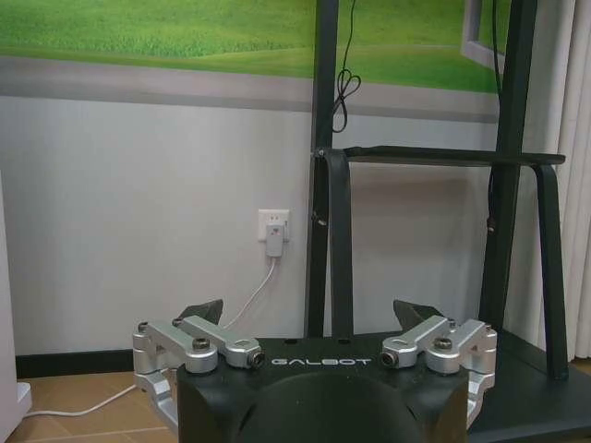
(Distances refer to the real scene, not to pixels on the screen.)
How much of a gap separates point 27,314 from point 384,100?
3.457 feet

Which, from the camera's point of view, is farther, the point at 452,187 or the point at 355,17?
the point at 452,187

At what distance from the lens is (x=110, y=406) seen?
81.8 cm

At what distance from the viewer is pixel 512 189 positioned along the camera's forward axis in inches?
37.60

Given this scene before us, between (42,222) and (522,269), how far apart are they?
1.26 metres

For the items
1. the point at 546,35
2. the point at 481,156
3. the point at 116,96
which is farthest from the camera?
the point at 546,35

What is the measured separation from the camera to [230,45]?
0.87 metres

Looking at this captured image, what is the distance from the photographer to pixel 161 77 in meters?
0.85

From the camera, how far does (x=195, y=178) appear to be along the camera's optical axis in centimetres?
89.9

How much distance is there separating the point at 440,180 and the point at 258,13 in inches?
25.84

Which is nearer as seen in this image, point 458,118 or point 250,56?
point 250,56

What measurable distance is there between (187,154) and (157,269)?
0.30 m

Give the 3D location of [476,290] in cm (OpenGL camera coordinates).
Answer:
(57.3, -20.4, -111.1)

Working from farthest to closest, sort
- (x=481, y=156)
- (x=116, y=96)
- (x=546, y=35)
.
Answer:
(x=546, y=35) → (x=116, y=96) → (x=481, y=156)

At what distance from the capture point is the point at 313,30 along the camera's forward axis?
901mm

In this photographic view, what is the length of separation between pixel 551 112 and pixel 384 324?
2.388ft

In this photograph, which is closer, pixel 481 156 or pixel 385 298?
pixel 481 156

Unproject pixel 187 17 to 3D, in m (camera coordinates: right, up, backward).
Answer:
(-0.242, 0.484, -0.841)

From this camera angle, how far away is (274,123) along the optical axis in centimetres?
91.7

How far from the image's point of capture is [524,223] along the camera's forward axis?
1007 mm

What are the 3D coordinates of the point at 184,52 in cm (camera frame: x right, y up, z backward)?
(-25.3, 40.8, -85.0)

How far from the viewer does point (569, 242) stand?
0.98m

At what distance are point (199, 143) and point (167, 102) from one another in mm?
119
